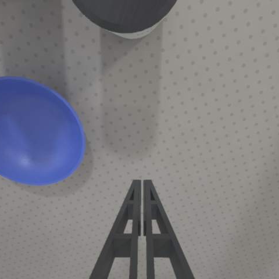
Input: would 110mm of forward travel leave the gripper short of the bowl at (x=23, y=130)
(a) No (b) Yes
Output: b
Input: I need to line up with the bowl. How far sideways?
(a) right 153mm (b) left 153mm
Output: b
